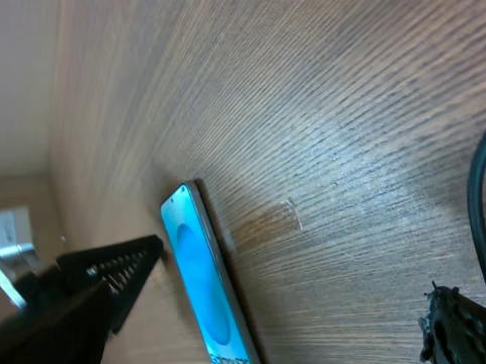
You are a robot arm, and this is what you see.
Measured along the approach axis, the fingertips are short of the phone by 128 millimetres.
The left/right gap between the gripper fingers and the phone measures 59 millimetres to the left.
